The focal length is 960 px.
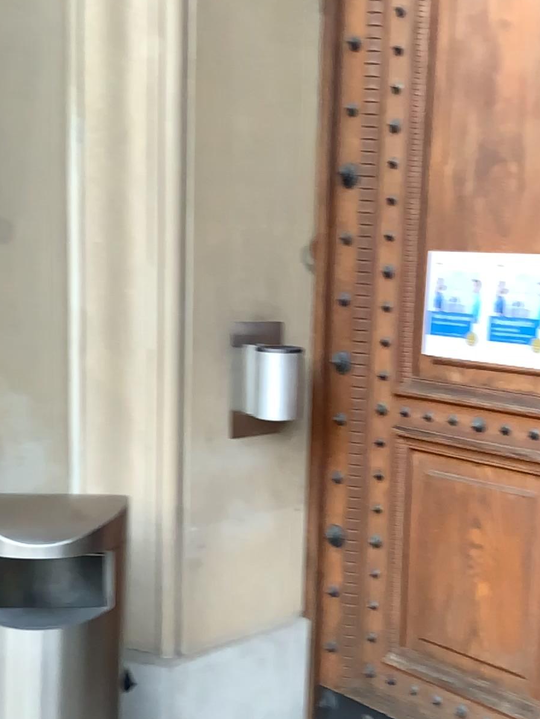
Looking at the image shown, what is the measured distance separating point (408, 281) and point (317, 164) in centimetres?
46

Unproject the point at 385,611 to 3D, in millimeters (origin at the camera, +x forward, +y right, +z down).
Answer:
(2958, 360, 786)

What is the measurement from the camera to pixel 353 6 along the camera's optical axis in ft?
9.48

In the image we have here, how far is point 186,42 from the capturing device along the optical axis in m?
2.71

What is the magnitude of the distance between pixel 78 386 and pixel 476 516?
3.91 ft

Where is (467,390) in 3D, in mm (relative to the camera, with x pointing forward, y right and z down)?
(2700, 557, 87)

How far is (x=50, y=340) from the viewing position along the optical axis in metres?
2.80

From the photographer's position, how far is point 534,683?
2538 mm

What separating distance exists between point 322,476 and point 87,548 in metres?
0.88

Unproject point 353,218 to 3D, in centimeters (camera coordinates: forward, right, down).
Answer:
(295, 26, -43)

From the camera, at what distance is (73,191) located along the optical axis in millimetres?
2733

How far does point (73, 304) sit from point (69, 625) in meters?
0.92

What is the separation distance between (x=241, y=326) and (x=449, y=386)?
2.08ft

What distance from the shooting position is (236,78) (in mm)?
2785

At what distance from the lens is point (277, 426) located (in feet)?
9.57

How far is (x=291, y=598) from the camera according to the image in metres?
3.11

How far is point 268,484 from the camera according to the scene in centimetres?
299
